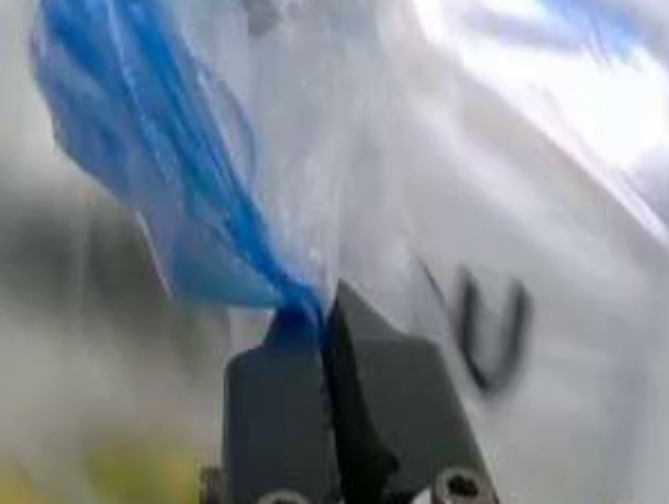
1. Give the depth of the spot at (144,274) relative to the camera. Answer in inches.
11.1 in.
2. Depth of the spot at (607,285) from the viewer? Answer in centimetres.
24.0 cm.
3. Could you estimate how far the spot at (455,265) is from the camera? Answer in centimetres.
25.6 cm.
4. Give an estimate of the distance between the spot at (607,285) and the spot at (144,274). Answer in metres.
0.166 m.
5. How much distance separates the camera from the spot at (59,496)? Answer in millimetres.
293 mm.
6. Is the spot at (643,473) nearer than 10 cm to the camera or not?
No.
